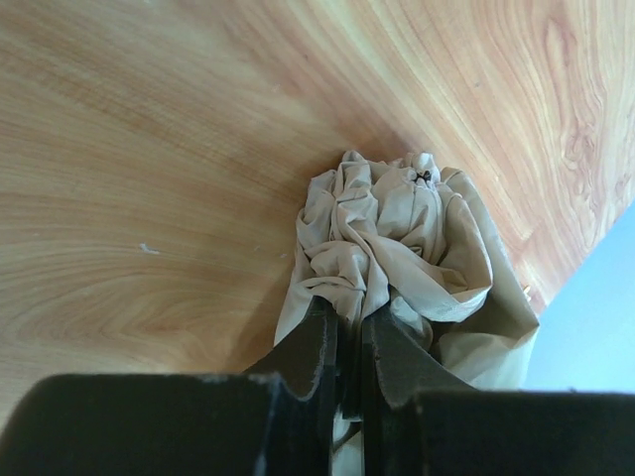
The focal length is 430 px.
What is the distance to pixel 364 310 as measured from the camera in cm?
11.3

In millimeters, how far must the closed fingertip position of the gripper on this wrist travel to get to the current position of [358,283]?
35

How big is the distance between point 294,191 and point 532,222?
0.874 feet

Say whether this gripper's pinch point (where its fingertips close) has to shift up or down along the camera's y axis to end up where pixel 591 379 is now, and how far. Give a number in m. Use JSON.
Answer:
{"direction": "down", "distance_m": 0.197}

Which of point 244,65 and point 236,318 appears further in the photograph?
point 236,318

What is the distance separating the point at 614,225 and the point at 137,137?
0.752 meters

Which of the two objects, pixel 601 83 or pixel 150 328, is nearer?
pixel 150 328

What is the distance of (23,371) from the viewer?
4.82 inches

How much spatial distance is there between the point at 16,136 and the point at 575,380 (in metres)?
0.746

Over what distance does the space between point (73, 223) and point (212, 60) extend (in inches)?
2.02

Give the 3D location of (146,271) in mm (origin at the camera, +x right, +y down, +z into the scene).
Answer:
(-49, 10, 128)

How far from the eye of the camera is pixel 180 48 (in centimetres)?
9.9

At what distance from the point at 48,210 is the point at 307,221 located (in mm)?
71

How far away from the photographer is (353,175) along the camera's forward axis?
14.0 cm

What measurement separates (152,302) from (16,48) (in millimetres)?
77

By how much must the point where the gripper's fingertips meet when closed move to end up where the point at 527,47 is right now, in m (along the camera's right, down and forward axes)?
(0.083, -0.105, 0.036)

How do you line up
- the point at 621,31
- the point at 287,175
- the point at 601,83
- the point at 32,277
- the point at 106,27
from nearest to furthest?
the point at 106,27
the point at 32,277
the point at 287,175
the point at 621,31
the point at 601,83

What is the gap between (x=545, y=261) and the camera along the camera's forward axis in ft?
1.464

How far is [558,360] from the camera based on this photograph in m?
0.646

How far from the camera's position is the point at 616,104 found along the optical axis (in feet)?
1.003

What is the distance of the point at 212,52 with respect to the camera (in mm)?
104

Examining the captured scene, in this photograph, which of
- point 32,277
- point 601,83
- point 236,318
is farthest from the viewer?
point 601,83

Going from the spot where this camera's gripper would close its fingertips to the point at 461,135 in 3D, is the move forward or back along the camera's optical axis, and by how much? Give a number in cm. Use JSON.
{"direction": "forward", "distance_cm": 4.5}

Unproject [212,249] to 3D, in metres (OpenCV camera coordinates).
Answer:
(-0.033, 0.004, 0.140)

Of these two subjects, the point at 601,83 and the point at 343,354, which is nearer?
the point at 343,354

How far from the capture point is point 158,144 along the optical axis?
10.9 centimetres

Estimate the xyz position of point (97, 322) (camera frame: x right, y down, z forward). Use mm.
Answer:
(-63, 24, 128)
